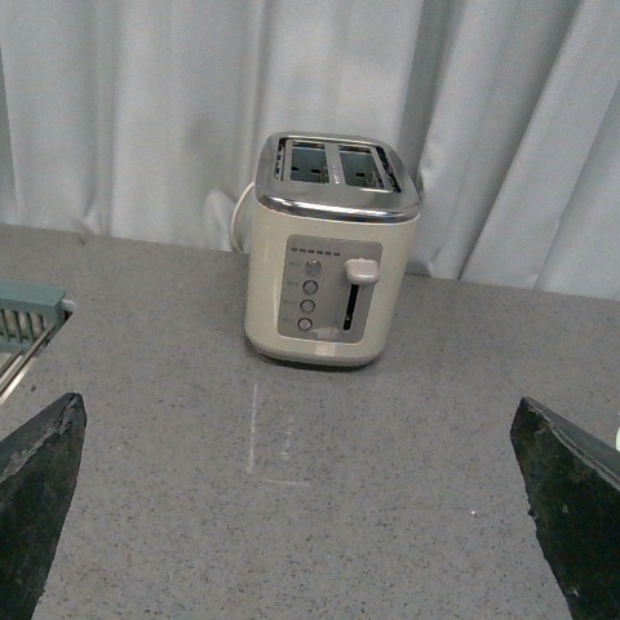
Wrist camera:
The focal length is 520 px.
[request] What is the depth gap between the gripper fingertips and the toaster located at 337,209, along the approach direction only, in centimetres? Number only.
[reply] 34.2
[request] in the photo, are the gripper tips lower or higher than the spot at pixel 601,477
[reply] higher
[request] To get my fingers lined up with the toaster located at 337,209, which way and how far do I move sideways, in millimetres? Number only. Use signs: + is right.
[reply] 67
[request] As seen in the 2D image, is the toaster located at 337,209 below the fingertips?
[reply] no
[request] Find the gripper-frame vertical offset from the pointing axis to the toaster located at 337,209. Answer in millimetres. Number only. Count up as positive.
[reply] -72
